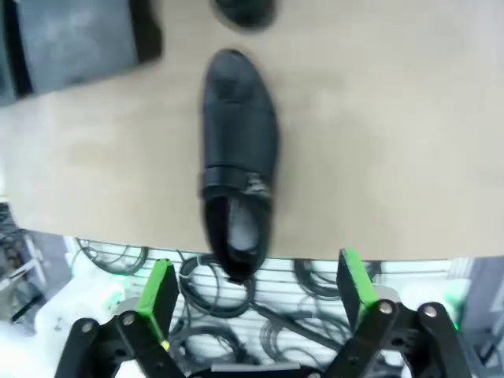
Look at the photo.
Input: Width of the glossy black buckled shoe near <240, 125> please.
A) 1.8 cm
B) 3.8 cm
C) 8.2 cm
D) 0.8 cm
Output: C)
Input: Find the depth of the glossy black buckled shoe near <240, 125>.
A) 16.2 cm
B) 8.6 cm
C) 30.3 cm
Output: C)
